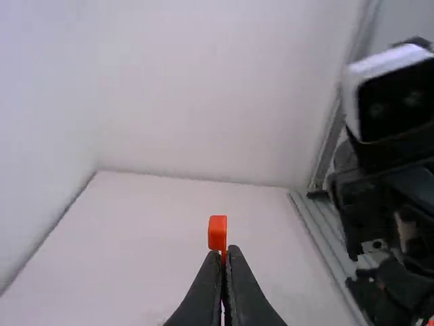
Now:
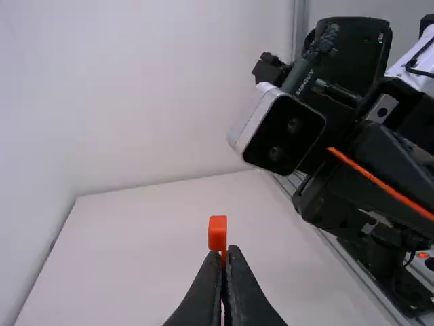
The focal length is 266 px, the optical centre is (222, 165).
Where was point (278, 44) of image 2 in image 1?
[331, 72]
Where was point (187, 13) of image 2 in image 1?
[251, 22]
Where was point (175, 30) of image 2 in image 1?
[235, 35]
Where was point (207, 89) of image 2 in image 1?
[250, 98]
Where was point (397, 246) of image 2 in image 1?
[409, 309]
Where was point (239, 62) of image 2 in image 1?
[288, 80]
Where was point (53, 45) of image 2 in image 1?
[117, 22]
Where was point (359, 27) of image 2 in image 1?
moved
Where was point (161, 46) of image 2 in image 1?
[217, 47]
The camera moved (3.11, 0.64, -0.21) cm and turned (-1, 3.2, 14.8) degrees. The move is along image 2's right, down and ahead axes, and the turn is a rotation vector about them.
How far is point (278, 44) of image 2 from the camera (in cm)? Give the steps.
Match in image 1: (331, 72)
Lens distortion: small
Without the rotation = (331, 72) rotated by (1, -3.2, -14.8) degrees = (287, 46)
Disparity in x = 287 - 278 = 9 px, too small to triangulate
Depth by eye ≈ 84.7 cm
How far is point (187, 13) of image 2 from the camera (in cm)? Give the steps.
Match in image 1: (251, 22)
Lens distortion: small
Without the rotation = (251, 22) rotated by (1, -3.2, -14.8) degrees = (198, 15)
Disparity in x = 198 - 187 = 11 px
Pixels from centre = 198 - 222 = -24 px
Depth = (focal length * move right - pixels from centre * move ahead) / disparity = (266 * 3.11 - (-24) * (-0.21)) / 11 = (827.26 - 5.04) / 11 = 822.22 / 11 = 74.7 cm
